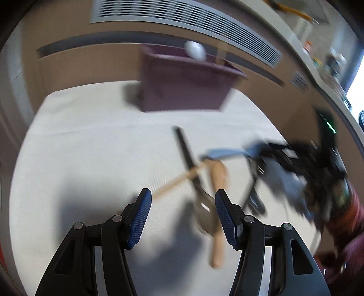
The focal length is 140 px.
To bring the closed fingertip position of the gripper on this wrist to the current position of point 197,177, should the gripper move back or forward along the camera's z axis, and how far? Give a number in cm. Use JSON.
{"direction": "forward", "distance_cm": 4.7}

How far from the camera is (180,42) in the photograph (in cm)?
25.7

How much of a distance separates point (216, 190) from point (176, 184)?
0.174 feet

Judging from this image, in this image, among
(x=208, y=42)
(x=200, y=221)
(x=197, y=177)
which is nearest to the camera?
(x=200, y=221)

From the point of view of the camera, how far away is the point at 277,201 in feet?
0.631

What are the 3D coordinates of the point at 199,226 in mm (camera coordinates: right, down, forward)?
(19, 81, 140)

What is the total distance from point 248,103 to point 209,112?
0.200 metres

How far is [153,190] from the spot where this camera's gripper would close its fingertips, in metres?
0.039

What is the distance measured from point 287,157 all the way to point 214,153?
120 mm

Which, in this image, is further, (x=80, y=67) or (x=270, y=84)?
(x=270, y=84)

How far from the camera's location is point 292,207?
0.194 meters

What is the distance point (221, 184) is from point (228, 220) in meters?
0.100

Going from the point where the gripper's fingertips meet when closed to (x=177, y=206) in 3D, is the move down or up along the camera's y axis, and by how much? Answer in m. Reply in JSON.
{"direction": "down", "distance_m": 0.024}

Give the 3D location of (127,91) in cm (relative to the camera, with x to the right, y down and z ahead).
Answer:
(-11.3, -12.9, 25.2)

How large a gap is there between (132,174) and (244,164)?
0.574ft

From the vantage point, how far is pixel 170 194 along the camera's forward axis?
0.154 m

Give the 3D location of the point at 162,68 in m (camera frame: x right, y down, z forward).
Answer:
(-0.028, -0.118, 0.168)

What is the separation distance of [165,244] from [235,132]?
0.235 metres

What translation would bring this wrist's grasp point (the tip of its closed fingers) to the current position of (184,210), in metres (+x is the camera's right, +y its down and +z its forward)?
(0.003, 0.029, 0.016)

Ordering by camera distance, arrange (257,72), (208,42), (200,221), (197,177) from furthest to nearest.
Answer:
(257,72)
(208,42)
(197,177)
(200,221)

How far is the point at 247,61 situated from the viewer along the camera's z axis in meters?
0.345

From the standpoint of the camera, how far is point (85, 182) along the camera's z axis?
0.421 feet

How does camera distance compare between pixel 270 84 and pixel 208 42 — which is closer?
pixel 208 42

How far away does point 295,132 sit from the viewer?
0.747 metres

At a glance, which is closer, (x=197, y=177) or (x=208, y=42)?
(x=197, y=177)

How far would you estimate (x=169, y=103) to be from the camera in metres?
0.230

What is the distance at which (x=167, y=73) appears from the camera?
177 mm
